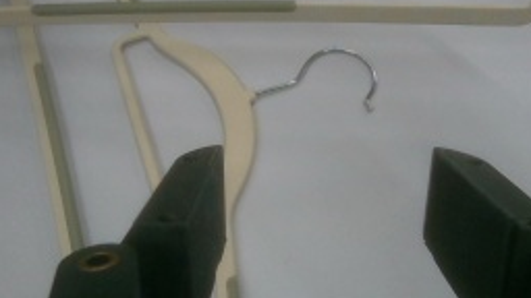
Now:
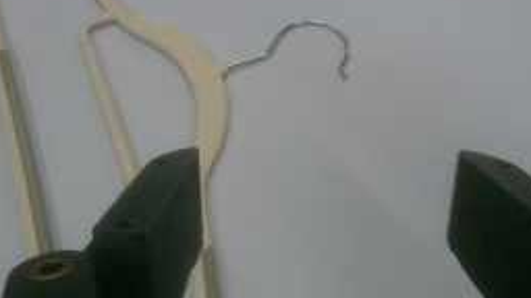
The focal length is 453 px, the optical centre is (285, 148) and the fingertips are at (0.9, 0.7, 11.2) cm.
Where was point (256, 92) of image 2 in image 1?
[283, 120]
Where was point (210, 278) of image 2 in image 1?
out of view
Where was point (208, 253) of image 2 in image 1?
[233, 282]
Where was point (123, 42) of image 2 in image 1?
[155, 60]
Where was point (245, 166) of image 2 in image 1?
[270, 196]
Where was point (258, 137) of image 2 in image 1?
[283, 167]
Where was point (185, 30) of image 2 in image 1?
[215, 50]
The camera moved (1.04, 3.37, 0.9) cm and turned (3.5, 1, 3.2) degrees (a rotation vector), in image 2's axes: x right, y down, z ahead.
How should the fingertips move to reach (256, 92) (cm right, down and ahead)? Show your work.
Match in image 1: (283, 120)
Lens distortion: small
Without the rotation = (283, 120) rotated by (-3.5, -1, -3.2) degrees = (274, 148)
Shift in y = 148 - 92 = 56 px
Pixels from centre = 148 - 148 = 0 px
Depth = (focal length × move down - pixels from centre × move ahead) / shift = (453 × 3.37 - 0 × 0.9) / 56 = (1526.61 - 0) / 56 = 1526.61 / 56 = 27.3 cm
Right of the camera = (x - centre x) × depth / focal length = (256 - 285) × 27.3 / 453 = -1.7 cm
Down from the camera = (y - centre y) × depth / focal length = (92 - 148) × 27.3 / 453 = -3.4 cm
Offset = (right, down, depth) - fingertips = (-1.7, -3.4, 27.3) - (0.9, 0.7, 11.2) = (-2.6, -4.1, 16.1) cm
If I closed now, would that point be between the fingertips? no
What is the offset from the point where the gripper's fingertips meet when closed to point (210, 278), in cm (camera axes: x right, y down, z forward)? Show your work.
Match in image 1: out of view, so can't triangulate
Estimated depth ≈ 21.3 cm
Right of the camera = (x - centre x) × depth / focal length = (210 - 285) × 21.3 / 453 = -3.5 cm
Down from the camera = (y - centre y) × depth / focal length = (278 - 148) × 21.3 / 453 = 6.1 cm
Offset = (right, down, depth) - fingertips = (-3.5, 6.1, 21.3) - (0.9, 0.7, 11.2) = (-4.4, 5.4, 10.1) cm
If I closed now, would that point be between the fingertips? no
